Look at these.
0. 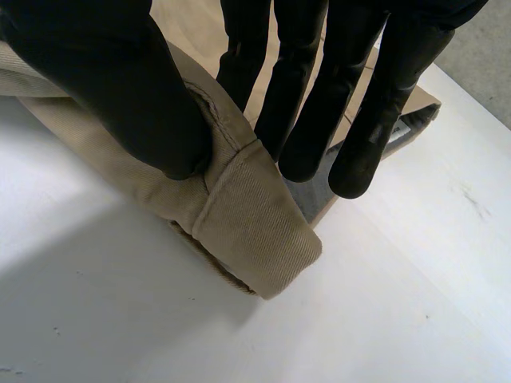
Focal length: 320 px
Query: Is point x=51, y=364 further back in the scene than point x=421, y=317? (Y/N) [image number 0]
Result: N
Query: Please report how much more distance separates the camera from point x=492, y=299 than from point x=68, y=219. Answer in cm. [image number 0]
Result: 11.0
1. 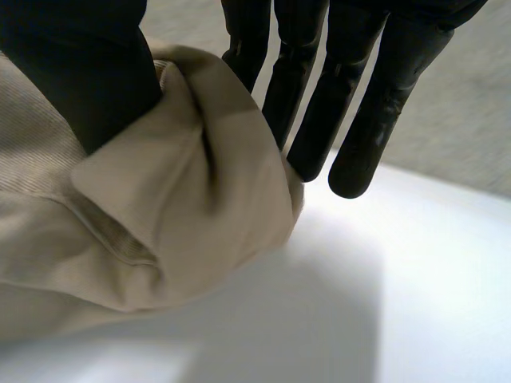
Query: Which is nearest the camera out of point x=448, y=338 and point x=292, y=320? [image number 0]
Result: point x=292, y=320
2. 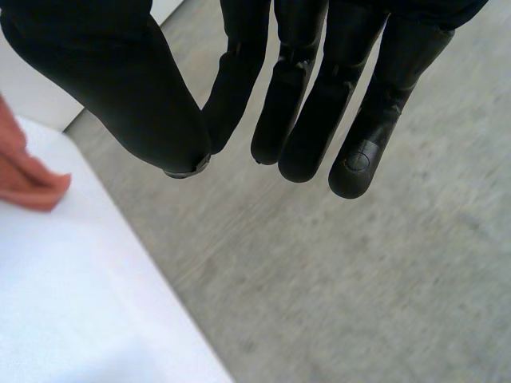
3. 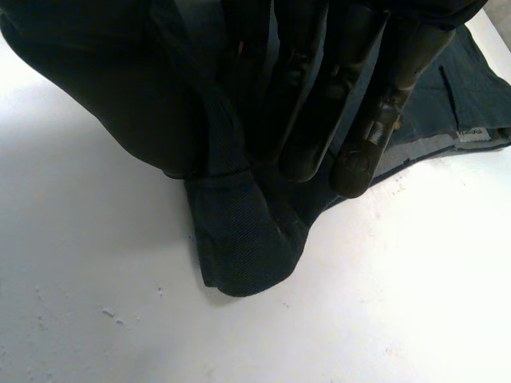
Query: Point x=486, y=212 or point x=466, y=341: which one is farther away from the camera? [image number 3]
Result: point x=486, y=212
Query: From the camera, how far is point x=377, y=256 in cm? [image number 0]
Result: 21.4
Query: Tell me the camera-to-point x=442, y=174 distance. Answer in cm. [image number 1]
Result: 51.7
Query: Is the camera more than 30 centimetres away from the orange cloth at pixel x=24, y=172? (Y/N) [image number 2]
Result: Y
